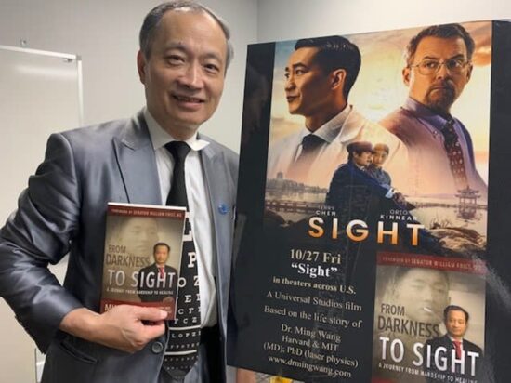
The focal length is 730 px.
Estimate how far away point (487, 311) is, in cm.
109.2
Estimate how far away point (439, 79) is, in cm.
111.9
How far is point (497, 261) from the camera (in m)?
1.087
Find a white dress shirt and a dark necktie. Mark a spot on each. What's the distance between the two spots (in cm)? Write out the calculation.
White dress shirt: at (194, 208), depth ≈ 142.2 cm
Dark necktie: at (189, 273), depth ≈ 134.8 cm
Difference across the image ≈ 11.9 cm
Depth difference = 142.2 − 134.8 = 7.4 cm
Straight-line distance = √(difference across the image² + depth difference²) = √(11.9² + 7.4²) = 14.0 cm
